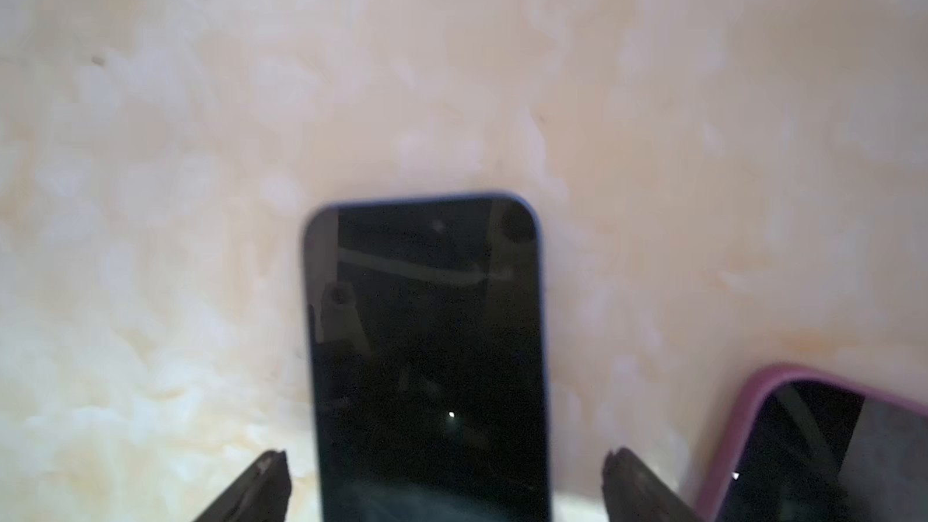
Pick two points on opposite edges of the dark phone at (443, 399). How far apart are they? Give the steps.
Physical size ~ 7.3 cm
Opposite edges: (315, 406), (546, 395)
Apparent size = sqrt((546 - 315)**2 + (406 - 395)**2) = 231 px
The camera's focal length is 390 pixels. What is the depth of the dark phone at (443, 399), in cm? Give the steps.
Distance from the camera = focal length * physical size / apparent size = 390 * 7.3 / 231 = 12.3 cm
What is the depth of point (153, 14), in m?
0.138
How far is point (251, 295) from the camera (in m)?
0.135
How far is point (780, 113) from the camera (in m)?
0.103
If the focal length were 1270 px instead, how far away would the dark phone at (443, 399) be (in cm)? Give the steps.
Distance from the camera = focal length * physical size / apparent size = 1270 * 7.3 / 231 = 40.1 cm
